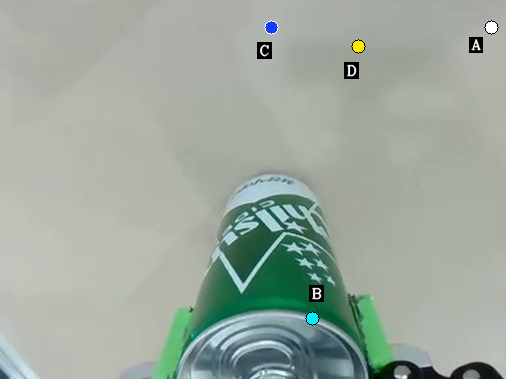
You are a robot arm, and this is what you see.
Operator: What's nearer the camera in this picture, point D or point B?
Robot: point B
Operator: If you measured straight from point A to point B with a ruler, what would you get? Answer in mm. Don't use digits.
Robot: one hundred eighty millimetres
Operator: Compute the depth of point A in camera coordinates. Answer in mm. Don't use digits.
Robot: two hundred two millimetres
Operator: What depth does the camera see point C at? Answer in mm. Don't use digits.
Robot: two hundred twenty millimetres
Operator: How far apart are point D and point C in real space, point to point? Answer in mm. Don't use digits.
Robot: forty-four millimetres
